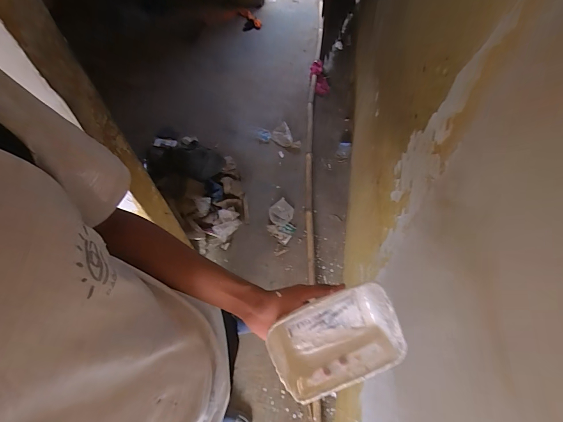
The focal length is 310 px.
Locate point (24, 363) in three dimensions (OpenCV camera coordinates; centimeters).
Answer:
(-16.4, 9.7, 19.9)

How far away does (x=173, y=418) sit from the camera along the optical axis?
0.38 m

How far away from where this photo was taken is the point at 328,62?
7.370 feet

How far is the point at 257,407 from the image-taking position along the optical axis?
1293mm

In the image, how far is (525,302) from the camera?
0.40 meters

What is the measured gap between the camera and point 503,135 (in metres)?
0.41

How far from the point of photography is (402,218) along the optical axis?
0.76m

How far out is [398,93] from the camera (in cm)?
90.5

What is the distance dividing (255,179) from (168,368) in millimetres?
1594

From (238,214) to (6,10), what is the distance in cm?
120.6

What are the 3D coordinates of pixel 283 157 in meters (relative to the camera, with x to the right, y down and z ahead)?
(0.012, -0.320, 1.877)

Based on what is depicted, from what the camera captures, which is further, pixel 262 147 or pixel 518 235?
pixel 262 147

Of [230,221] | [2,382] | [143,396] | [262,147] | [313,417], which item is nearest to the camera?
[2,382]

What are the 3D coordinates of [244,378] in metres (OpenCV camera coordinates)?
(-0.161, 0.720, 1.346)

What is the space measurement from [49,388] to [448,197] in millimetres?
558

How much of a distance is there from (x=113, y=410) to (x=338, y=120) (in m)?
1.92

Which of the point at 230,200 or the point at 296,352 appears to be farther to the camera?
the point at 230,200

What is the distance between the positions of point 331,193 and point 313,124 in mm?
449

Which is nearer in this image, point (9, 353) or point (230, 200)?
point (9, 353)

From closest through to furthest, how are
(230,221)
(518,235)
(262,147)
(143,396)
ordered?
(143,396)
(518,235)
(230,221)
(262,147)

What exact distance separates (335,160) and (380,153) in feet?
2.43

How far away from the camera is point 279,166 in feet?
6.17

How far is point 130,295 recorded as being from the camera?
1.057 ft
